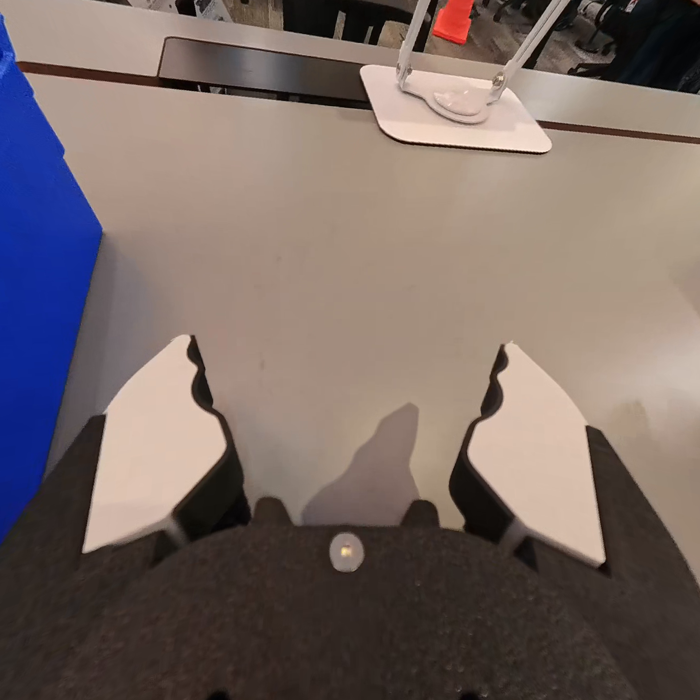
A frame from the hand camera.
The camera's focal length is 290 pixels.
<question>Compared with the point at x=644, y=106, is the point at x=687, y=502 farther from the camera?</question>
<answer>no</answer>
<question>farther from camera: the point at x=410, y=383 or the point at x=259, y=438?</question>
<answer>It would be the point at x=410, y=383.</answer>
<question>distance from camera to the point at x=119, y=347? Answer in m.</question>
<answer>It's roughly 0.171 metres from the lens.</answer>
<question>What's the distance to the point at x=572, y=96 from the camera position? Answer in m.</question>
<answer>Estimated at 0.457 metres.</answer>
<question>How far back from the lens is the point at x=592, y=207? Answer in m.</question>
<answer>Its depth is about 0.324 metres.</answer>
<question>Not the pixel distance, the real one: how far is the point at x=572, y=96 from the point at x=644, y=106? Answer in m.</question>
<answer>Around 0.145 metres.</answer>
